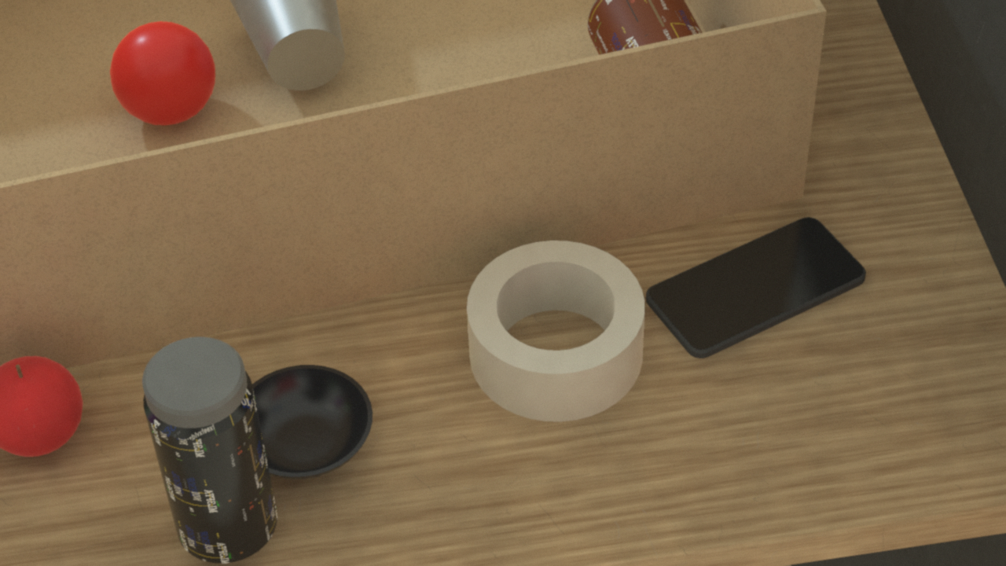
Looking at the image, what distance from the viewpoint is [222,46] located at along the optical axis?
4.839 ft

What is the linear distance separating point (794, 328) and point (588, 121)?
0.196m

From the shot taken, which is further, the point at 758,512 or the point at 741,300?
the point at 741,300

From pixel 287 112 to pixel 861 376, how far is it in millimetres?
470

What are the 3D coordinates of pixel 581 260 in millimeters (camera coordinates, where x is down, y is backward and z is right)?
(-15, -1254, 51)

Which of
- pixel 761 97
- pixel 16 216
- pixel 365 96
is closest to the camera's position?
pixel 16 216

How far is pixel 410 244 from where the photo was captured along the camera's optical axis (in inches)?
50.16

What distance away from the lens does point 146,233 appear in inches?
47.21

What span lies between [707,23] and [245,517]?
1.851 ft

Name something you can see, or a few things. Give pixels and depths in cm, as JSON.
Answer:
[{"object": "jar", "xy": [210, 449], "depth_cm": 107.1}]

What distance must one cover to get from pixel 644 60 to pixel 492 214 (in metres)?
0.149

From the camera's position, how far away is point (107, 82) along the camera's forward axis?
4.759 ft

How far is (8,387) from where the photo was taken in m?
1.182

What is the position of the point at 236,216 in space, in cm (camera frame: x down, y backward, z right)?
(-4.2, -121.1, -16.8)

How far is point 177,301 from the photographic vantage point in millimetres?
1251

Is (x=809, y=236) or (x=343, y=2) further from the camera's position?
(x=343, y=2)

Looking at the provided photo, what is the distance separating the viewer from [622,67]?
3.980ft

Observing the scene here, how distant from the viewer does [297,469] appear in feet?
3.935
